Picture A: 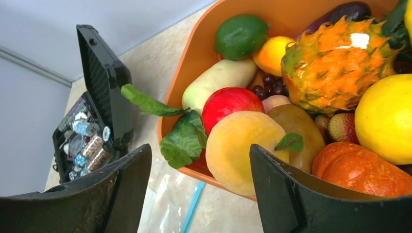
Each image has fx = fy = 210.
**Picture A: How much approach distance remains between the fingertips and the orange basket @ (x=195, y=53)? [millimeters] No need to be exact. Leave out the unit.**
217

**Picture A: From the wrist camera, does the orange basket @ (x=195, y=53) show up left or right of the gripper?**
left

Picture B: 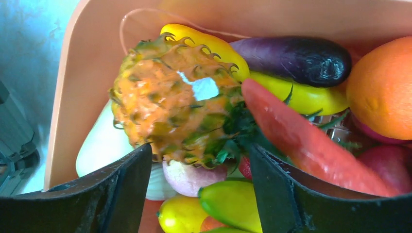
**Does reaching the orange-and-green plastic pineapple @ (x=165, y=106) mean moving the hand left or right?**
left

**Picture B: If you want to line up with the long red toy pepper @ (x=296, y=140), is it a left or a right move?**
right

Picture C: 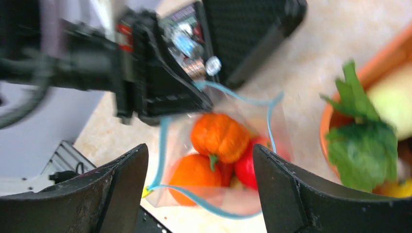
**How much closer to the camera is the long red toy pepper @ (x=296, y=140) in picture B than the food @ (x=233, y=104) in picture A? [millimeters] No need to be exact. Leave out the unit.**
119

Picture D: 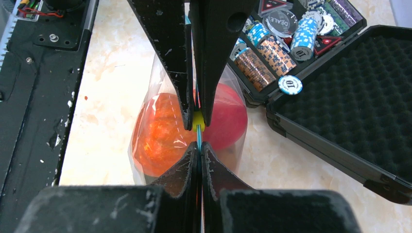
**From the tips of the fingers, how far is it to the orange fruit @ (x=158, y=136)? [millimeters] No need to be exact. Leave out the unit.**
40

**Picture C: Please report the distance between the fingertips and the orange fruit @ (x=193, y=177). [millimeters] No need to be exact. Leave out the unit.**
142

